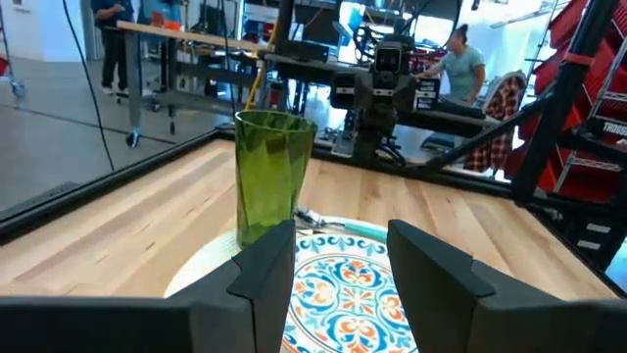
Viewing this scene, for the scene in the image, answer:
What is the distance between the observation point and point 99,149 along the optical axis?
8.699ft

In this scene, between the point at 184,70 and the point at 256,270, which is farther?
the point at 184,70

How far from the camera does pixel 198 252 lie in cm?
36.7

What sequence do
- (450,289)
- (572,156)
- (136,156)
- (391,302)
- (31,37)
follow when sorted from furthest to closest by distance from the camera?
(31,37)
(136,156)
(572,156)
(391,302)
(450,289)

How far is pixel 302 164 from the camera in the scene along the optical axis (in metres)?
0.347

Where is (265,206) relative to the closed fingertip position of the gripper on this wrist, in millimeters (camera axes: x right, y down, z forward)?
(-67, 10, 242)

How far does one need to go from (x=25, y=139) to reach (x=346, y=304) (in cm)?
333.0

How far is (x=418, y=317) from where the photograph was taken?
0.274ft

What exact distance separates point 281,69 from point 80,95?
4.085 meters

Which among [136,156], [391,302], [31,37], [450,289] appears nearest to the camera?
[450,289]

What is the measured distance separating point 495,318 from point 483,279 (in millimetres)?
12

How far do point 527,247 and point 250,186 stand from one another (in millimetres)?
461

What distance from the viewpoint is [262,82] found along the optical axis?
1134 mm

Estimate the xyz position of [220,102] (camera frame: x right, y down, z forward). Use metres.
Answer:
(-1.041, -0.846, 3.464)

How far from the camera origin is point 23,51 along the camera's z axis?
432.8cm

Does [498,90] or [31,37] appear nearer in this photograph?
[498,90]

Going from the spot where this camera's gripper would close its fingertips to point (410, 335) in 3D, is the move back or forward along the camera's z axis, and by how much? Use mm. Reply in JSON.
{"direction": "forward", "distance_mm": 185}

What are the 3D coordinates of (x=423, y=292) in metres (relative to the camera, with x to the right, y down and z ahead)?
(0.027, 0.029, 0.080)

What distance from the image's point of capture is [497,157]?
2432 millimetres

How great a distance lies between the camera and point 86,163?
2385 millimetres

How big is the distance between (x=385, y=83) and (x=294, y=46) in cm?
57.9

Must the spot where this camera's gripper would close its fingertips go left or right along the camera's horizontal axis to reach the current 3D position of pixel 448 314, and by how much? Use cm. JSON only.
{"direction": "right", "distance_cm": 1.9}

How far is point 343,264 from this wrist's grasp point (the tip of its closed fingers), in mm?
283

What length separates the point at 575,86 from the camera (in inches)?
24.70

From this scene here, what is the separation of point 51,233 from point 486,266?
446 mm

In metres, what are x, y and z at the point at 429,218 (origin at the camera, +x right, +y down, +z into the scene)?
(0.200, 0.067, 0.557)

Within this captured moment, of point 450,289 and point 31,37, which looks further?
point 31,37
